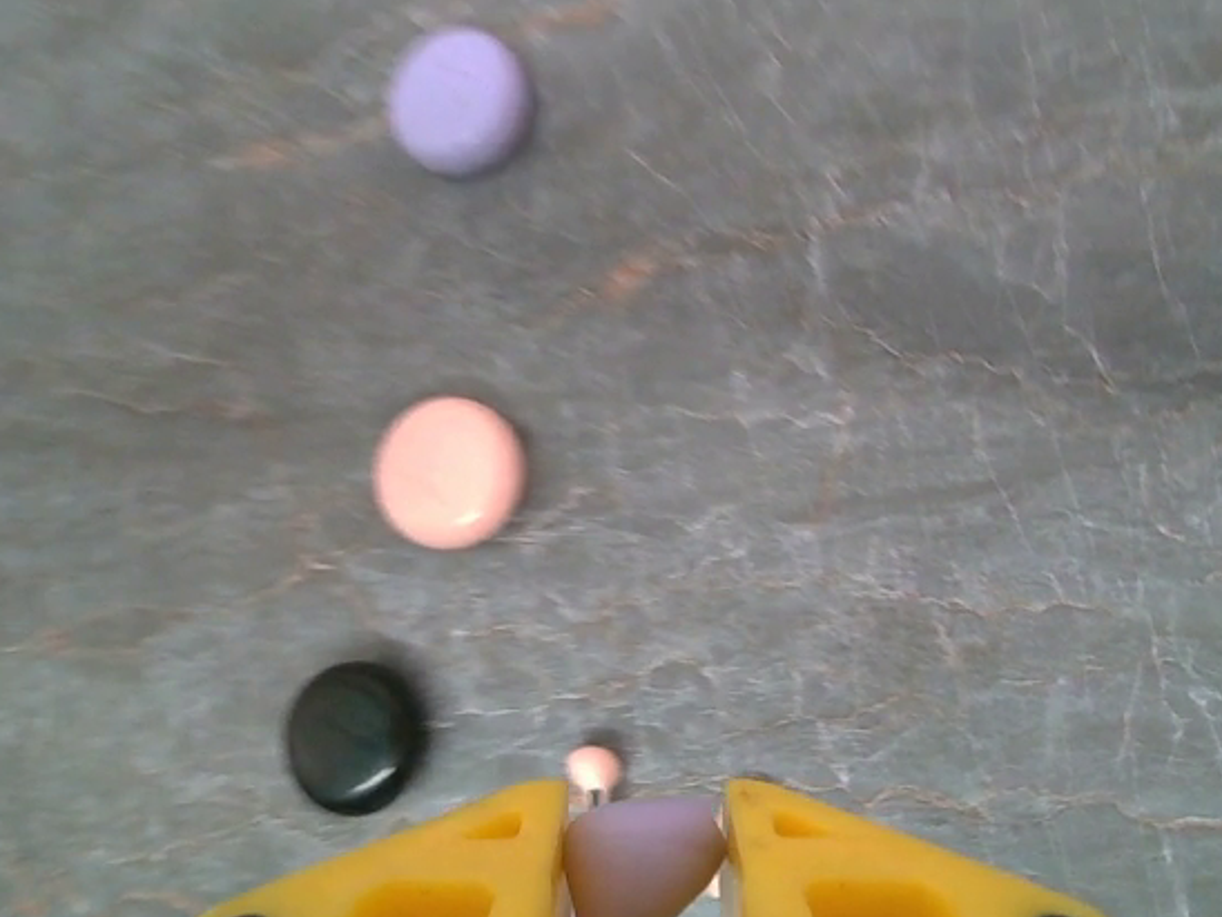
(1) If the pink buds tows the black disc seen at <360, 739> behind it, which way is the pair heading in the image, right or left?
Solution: Right.
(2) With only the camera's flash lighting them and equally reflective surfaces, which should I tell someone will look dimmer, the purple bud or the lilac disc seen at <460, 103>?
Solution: The lilac disc.
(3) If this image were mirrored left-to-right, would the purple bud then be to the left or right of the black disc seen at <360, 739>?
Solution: Left.
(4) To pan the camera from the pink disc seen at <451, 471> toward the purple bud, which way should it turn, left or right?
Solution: Right.
